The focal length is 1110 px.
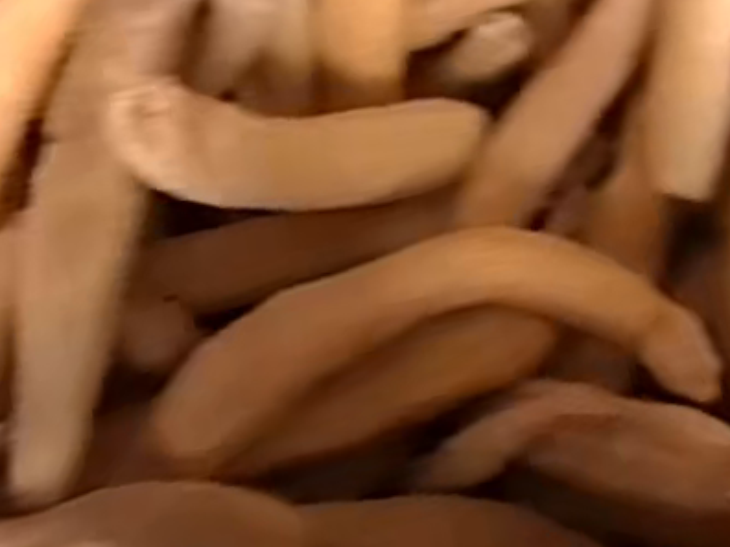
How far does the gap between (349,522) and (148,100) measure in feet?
0.928

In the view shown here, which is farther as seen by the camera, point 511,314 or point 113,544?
point 511,314

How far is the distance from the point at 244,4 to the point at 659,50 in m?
0.325

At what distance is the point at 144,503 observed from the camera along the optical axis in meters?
0.667

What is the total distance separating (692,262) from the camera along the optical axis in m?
0.885

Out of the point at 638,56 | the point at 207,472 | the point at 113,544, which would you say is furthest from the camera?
the point at 638,56

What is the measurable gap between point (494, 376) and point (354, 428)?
0.105 metres

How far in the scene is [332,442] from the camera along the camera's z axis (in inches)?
30.03

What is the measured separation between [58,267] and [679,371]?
41.0cm

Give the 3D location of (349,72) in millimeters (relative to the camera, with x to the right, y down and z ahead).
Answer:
(-13, -162, 892)

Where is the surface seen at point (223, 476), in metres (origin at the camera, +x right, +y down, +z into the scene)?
(-0.094, 0.136, 0.740)

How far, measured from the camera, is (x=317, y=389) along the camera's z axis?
752 millimetres

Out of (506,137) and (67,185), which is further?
(506,137)

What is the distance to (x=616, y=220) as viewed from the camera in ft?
2.736

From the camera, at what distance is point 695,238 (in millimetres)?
888

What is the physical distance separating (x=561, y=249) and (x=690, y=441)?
0.548 feet

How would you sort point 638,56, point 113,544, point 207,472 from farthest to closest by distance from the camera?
point 638,56
point 207,472
point 113,544

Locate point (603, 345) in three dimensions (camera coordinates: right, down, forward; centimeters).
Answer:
(17.0, 5.1, 79.2)

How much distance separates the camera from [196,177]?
0.696 m

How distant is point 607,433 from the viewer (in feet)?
2.257

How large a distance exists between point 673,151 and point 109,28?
1.366 ft

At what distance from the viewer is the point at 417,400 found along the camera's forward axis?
30.50 inches
